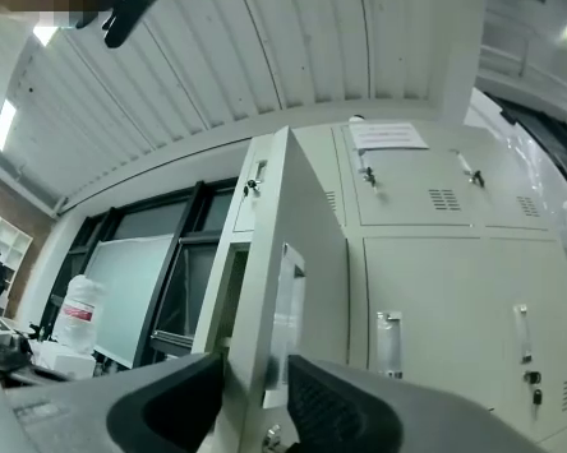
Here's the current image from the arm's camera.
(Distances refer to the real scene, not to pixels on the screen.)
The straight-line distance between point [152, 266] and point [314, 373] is 1.9 meters.
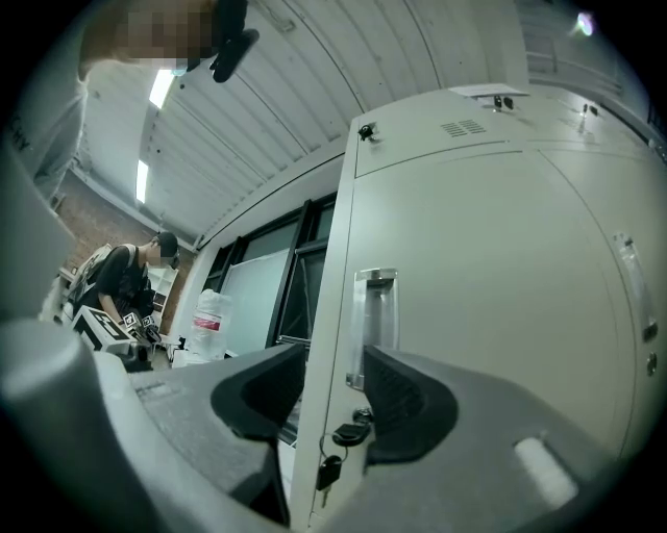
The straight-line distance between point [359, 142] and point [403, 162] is 0.2 meters.
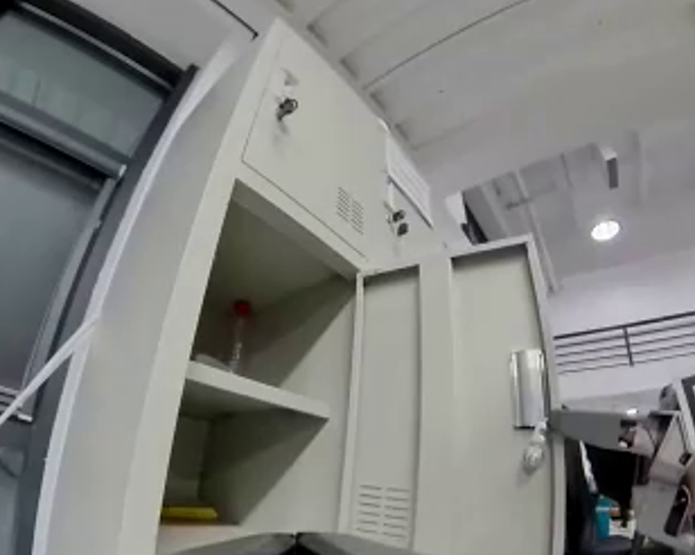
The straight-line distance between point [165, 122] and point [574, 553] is 2.5 meters.
